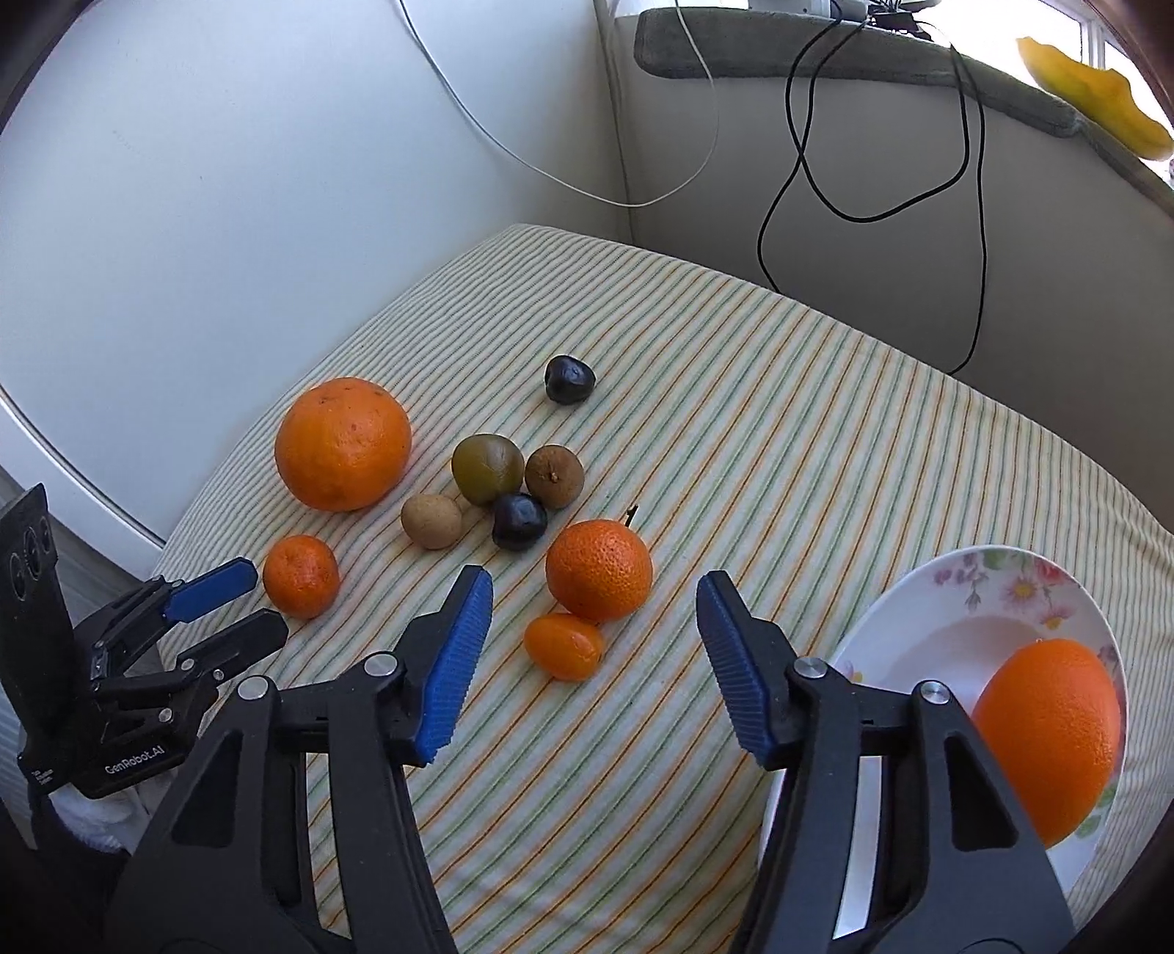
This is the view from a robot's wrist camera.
Is the striped cloth seen at [780, 448] neither left of the centre nor in the exact middle of the photo? Answer: yes
If this photo were flipped top-to-bottom, would the large orange seen at [344, 439] be to the left or right of the big orange seen at [596, 564]? Answer: left
Which side of the image centre is crowded by the striped cloth seen at [780, 448], left or right? Answer: right
Suppose a toy car drives from the large orange seen at [344, 439] straight to the photo's right side. Does it have to cross the middle of the photo? Answer: yes
